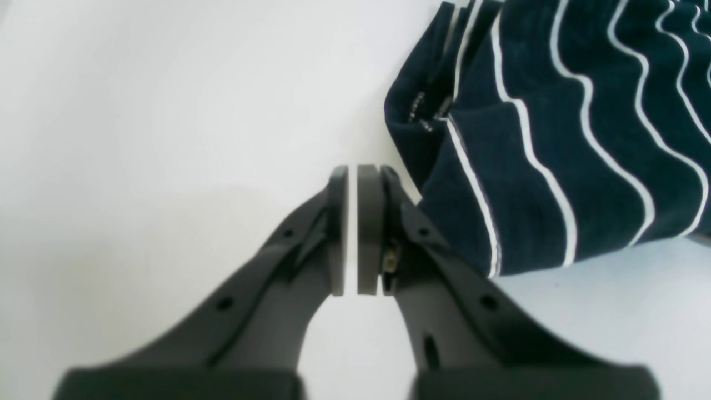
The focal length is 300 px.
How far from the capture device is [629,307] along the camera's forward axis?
0.139m

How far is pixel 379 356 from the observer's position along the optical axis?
15.4cm

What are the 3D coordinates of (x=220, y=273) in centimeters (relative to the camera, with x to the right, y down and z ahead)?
(-8.0, 3.9, 17.0)

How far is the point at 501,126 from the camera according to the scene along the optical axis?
0.378ft

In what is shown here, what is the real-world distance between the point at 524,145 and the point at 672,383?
0.130m

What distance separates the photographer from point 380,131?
172 mm

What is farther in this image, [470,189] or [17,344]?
[17,344]

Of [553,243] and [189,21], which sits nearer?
[553,243]

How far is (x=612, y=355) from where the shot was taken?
0.137m

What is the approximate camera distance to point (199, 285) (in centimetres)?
17.0

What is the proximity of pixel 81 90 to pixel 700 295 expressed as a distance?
37.3 cm

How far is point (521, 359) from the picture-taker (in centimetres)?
4.9

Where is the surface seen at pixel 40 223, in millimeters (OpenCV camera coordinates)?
(-206, 13, 190)

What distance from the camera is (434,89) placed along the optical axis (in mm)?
161

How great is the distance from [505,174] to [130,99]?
229 mm

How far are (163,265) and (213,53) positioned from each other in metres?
0.136

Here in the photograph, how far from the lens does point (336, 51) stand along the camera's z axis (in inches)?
7.26

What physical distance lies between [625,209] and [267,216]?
0.160 meters

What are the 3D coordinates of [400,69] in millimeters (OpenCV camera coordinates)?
(23, -78, 176)

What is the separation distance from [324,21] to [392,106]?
8.0 cm

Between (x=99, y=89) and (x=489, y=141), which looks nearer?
(x=489, y=141)
